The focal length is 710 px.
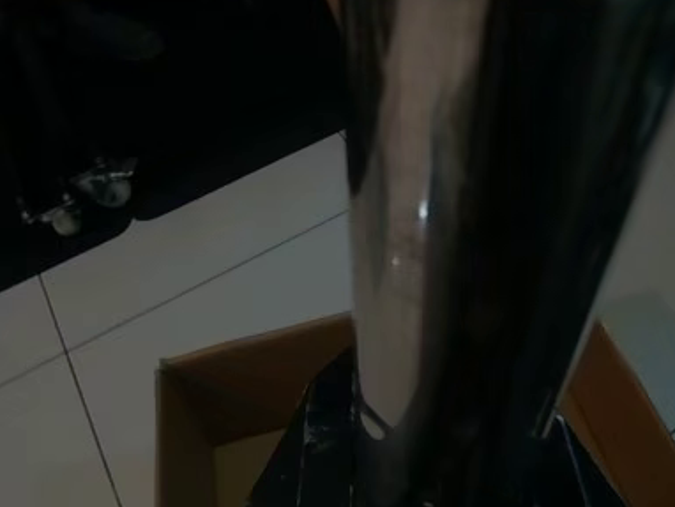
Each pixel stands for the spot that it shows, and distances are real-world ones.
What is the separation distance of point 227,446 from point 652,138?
74.8 centimetres

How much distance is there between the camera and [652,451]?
0.56 metres

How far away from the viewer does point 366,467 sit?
67 mm

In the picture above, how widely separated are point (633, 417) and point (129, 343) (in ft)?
2.00

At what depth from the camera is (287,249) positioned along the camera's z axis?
965 millimetres

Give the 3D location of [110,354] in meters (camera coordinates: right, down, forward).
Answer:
(-0.288, 0.128, 0.896)

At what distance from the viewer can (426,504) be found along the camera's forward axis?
6.4cm

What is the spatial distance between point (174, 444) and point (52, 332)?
0.39 m

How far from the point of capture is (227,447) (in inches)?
29.61

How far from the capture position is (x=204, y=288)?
94.3 cm

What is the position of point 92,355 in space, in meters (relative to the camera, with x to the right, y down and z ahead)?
(-0.311, 0.131, 0.899)

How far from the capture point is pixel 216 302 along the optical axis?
0.92 meters

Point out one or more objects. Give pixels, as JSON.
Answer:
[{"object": "shiny metal tube", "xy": [506, 179]}]

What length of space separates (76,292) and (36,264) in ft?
0.32

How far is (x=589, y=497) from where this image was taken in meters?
0.07
